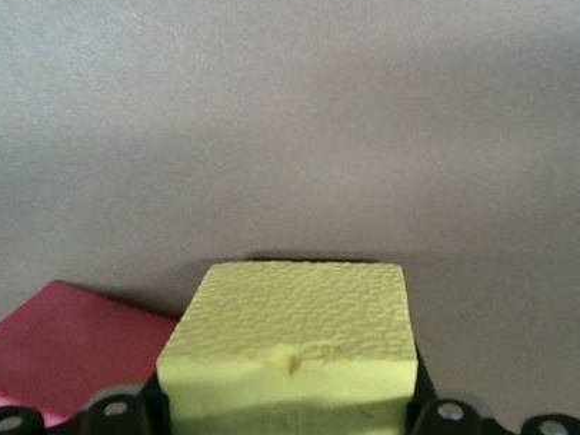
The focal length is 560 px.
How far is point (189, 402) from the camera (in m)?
0.124
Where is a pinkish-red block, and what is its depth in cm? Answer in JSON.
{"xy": [73, 344], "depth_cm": 16.0}
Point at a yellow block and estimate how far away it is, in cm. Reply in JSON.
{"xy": [289, 361], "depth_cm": 12.4}
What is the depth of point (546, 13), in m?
0.166
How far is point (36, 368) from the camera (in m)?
0.145
